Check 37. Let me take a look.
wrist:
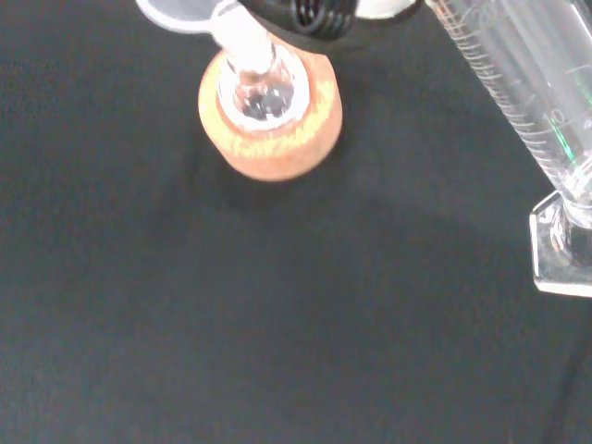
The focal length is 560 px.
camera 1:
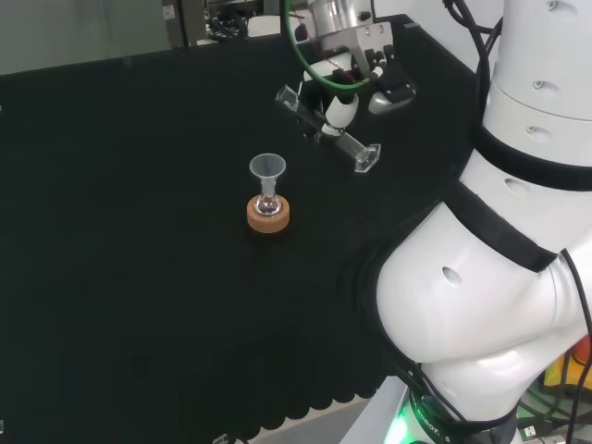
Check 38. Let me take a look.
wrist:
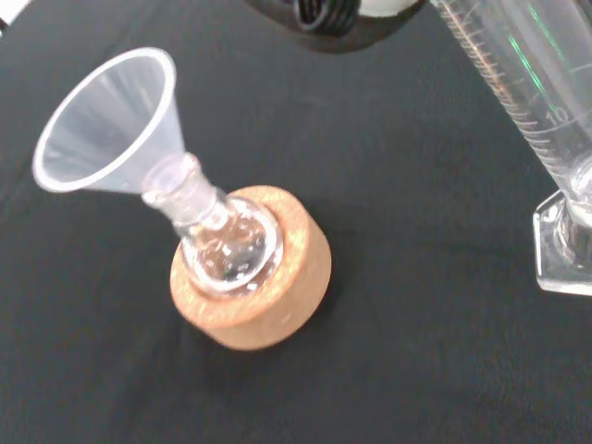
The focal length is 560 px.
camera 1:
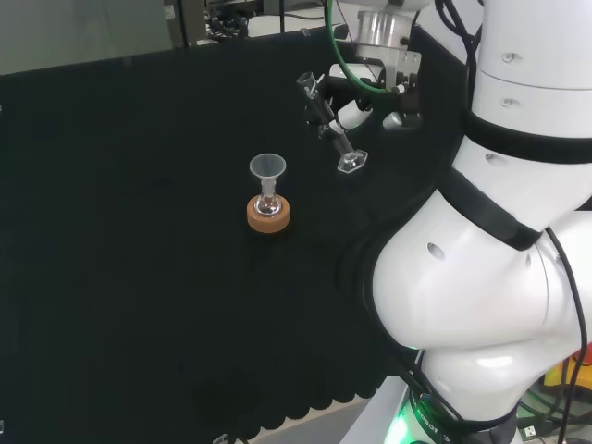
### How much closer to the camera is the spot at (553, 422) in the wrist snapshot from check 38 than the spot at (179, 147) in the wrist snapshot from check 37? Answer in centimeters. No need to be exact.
14 cm

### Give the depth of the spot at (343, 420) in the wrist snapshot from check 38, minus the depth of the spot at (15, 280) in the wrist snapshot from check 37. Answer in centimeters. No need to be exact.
-10 cm

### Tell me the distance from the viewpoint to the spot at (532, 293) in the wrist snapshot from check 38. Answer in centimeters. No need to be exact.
24 cm

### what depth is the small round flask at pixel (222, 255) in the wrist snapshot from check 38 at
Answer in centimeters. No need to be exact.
26 cm

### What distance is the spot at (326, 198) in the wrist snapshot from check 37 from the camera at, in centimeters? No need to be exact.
32 cm

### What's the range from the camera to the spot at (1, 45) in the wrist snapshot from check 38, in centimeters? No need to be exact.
66 cm

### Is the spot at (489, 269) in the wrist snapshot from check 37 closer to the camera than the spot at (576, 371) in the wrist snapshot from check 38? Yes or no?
No

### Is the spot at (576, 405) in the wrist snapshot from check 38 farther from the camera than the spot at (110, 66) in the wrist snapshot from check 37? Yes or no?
No

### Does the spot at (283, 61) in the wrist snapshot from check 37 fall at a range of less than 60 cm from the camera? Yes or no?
Yes

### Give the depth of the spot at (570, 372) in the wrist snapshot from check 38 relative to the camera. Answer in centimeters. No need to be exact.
22 cm

